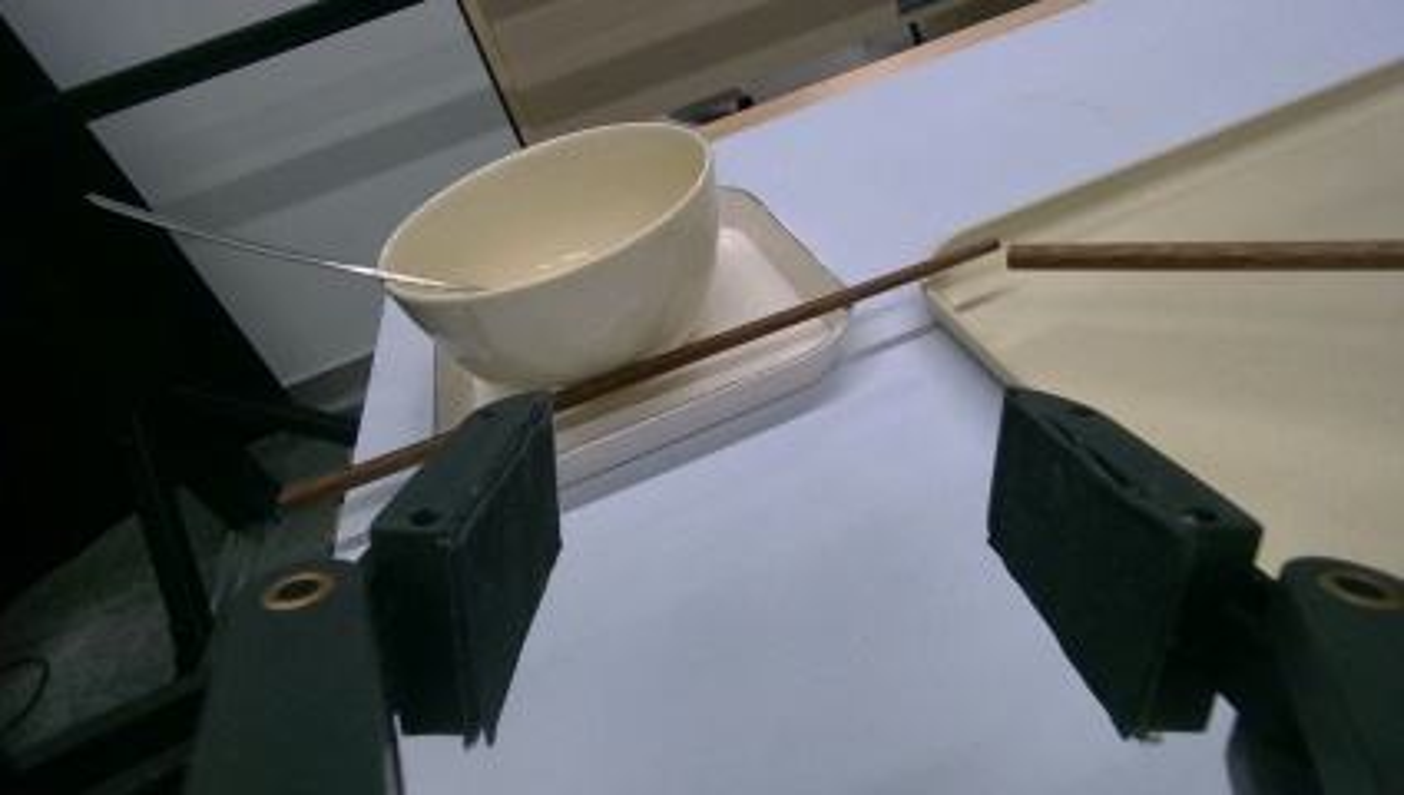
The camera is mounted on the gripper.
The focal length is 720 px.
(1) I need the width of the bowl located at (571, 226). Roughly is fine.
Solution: Maybe 10 centimetres.
